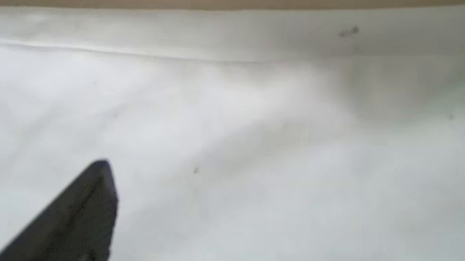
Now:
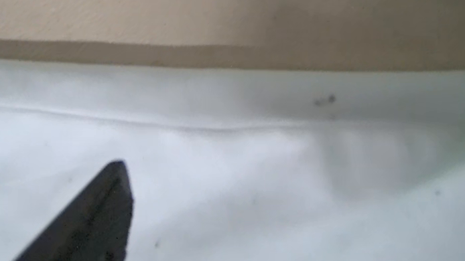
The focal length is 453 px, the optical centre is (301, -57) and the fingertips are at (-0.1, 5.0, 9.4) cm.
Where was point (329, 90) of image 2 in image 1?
[352, 23]
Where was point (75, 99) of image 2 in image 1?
[123, 38]
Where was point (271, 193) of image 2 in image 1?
[300, 118]
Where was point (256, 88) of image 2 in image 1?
[286, 25]
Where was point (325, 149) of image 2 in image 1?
[349, 76]
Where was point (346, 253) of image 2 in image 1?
[368, 173]
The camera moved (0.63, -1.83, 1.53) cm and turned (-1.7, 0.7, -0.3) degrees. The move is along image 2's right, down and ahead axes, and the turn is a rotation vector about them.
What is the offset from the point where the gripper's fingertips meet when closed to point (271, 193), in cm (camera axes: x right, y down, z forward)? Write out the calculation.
Match in image 1: (300, 118)
Lens distortion: small
Without the rotation = (300, 118) rotated by (1.7, -0.7, 0.3) degrees = (294, 103)
Parallax in y = 103 - 193 = -90 px
Pixels from centre = 103 - (-57) = 160 px
Depth = (focal length * move down - pixels from centre * move ahead) / parallax = (453 * (-1.83) - 160 * 1.53) / (-90) = (-828.99 - 244.8) / (-90) = -1073.79 / (-90) = 11.9 cm
Right of the camera ~ -0.8 cm
Down from the camera ~ 6.2 cm
From the fingertips = (right, down, depth) - fingertips = (-0.8, 6.2, 11.9) - (-0.1, 5.0, 9.4) = (-0.7, 1.2, 2.5) cm
Between the fingers? no
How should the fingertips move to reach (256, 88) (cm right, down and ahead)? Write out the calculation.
Match in image 1: (286, 25)
Lens distortion: small
Without the rotation = (286, 25) rotated by (1.7, -0.7, 0.3) degrees = (280, 11)
Parallax in y = 11 - 88 = -77 px
Pixels from centre = 11 - (-57) = 68 px
Depth = (focal length * move down - pixels from centre * move ahead) / parallax = (453 * (-1.83) - 68 * 1.53) / (-77) = (-828.99 - 104.04) / (-77) = -933.03 / (-77) = 12.1 cm
Right of the camera ~ -1.2 cm
Down from the camera ~ 3.6 cm
From the fingertips = (right, down, depth) - fingertips = (-1.2, 3.6, 12.1) - (-0.1, 5.0, 9.4) = (-1.1, -1.4, 2.7) cm
Between the fingers? no
